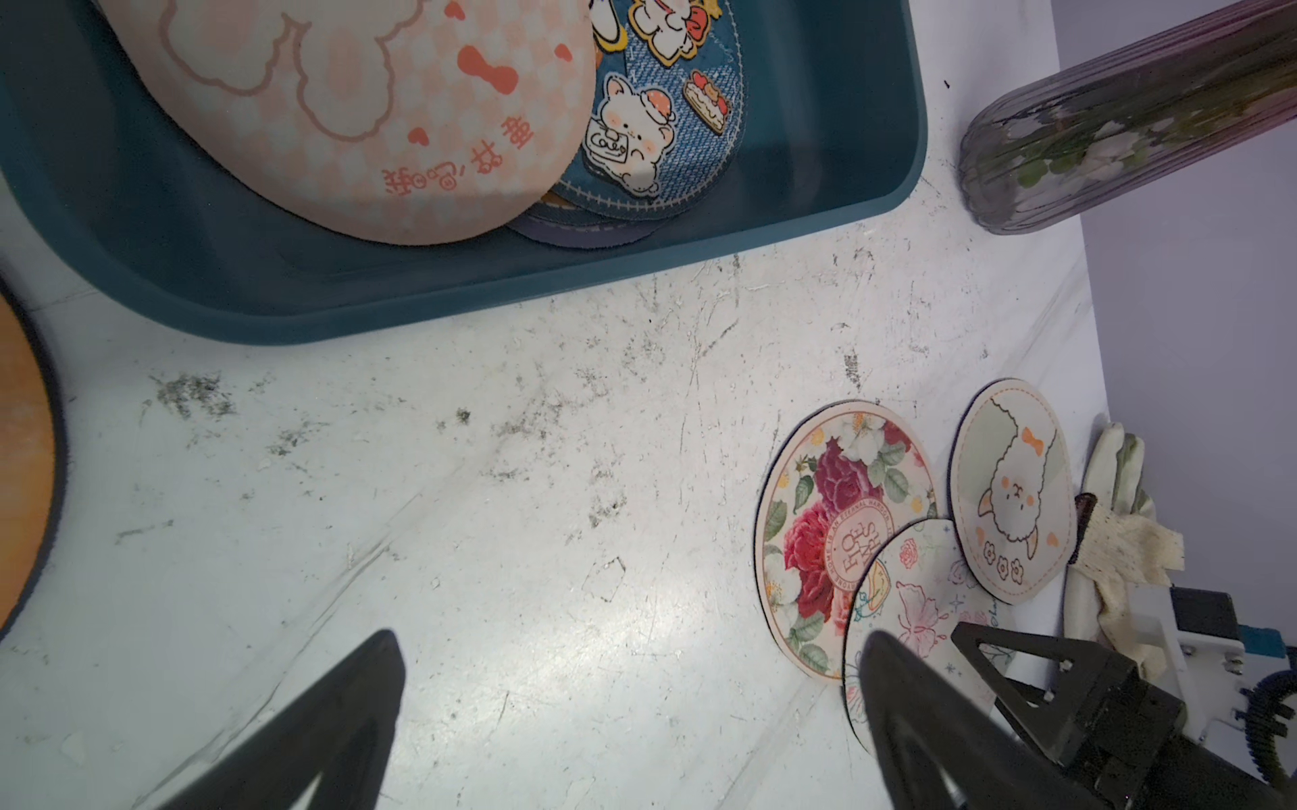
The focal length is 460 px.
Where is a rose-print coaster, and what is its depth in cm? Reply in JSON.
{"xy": [848, 484], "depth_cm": 31.4}
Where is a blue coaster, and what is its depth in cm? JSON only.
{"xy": [664, 130], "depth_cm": 24.5}
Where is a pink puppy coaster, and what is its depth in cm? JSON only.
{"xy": [398, 116], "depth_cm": 19.0}
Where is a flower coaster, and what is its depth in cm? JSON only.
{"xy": [921, 592], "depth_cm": 34.0}
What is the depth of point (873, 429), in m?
0.32
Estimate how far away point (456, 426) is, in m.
0.21
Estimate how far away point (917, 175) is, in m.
0.24
